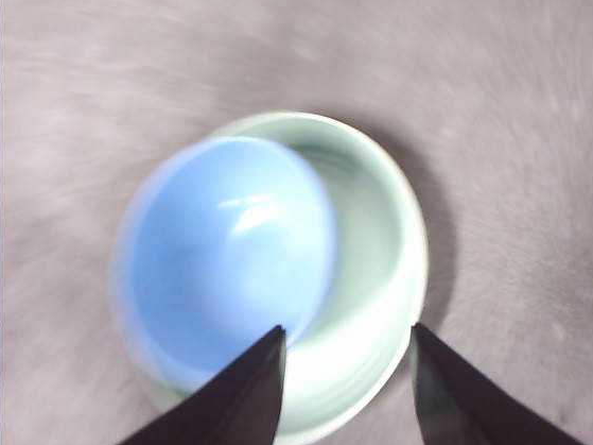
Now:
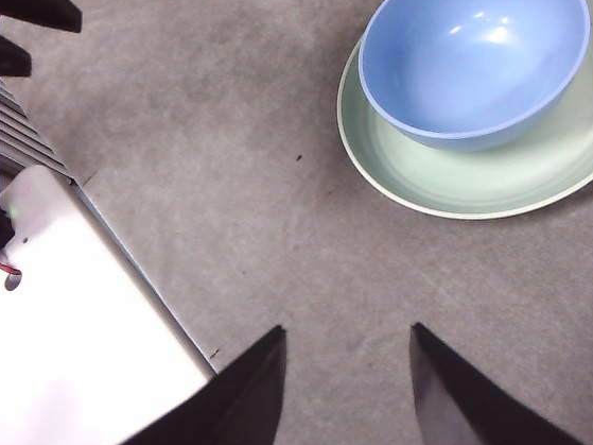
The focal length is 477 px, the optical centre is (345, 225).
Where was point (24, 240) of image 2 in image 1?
out of view
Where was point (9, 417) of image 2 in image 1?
out of view
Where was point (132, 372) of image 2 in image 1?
out of view
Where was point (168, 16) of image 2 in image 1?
out of view
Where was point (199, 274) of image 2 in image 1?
out of view
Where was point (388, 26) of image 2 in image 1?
[151, 235]
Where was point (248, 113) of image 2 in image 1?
[62, 343]
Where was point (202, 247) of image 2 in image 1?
out of view
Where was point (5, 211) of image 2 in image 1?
out of view
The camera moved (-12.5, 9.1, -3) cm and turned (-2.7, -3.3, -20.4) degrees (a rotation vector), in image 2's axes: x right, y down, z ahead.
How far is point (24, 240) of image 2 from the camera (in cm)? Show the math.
Same point in image 1: out of view, so can't triangulate
Depth: about 44.0 cm
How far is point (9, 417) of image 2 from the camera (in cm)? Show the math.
Same point in image 1: out of view, so can't triangulate
Depth: about 37.5 cm
